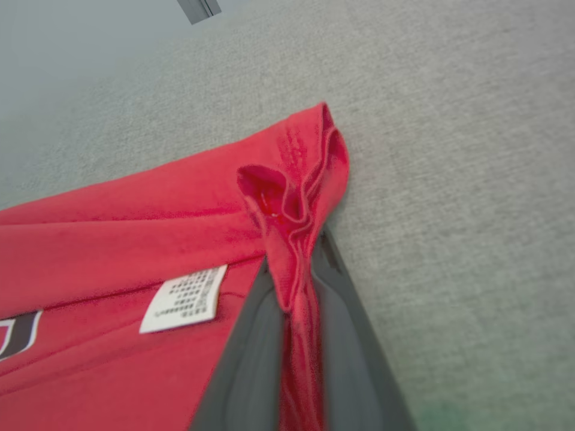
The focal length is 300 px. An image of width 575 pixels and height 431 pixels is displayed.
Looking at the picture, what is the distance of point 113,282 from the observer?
4.74 inches

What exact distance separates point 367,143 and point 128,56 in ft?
0.914

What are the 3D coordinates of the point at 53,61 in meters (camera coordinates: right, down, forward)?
(-0.469, -0.308, 0.587)

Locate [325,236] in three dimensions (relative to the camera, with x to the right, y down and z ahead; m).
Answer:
(0.012, 0.007, 0.095)

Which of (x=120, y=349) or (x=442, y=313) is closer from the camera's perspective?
(x=442, y=313)

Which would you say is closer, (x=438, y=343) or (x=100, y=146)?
(x=438, y=343)

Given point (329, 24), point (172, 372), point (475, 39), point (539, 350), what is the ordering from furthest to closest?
point (329, 24)
point (475, 39)
point (172, 372)
point (539, 350)

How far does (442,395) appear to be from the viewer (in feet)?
0.238

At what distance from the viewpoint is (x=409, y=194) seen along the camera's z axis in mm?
101

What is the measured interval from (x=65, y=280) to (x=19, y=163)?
6.19 inches

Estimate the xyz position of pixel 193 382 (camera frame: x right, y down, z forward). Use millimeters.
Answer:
(-29, 52, 91)

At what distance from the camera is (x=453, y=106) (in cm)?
11.4

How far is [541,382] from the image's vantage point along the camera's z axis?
6.7 cm

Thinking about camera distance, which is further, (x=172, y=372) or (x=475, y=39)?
(x=475, y=39)

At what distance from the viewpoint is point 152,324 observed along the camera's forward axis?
105mm

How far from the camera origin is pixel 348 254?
0.321ft

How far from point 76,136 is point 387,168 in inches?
8.47

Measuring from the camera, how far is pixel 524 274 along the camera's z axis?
7.9 centimetres

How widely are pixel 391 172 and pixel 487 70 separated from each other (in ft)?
0.218

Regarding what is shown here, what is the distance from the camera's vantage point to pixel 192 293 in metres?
0.107

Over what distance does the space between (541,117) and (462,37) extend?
0.202 ft

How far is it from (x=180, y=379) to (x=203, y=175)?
78mm

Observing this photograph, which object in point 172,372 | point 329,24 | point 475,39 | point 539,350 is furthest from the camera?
point 329,24
